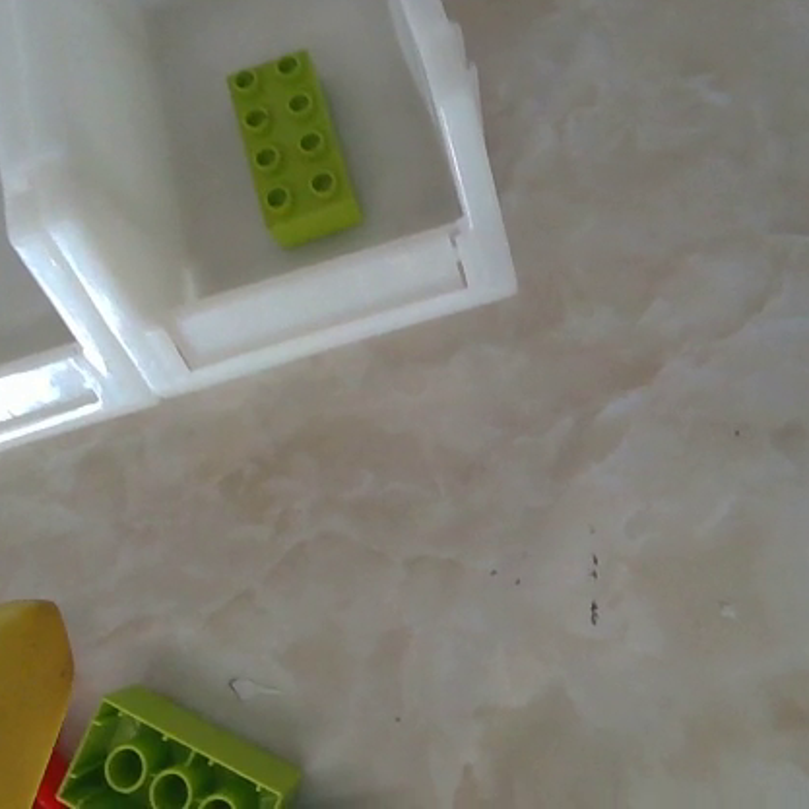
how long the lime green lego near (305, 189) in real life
2.6 inches
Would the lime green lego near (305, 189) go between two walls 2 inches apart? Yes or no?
yes
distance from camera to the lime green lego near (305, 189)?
10.2 inches
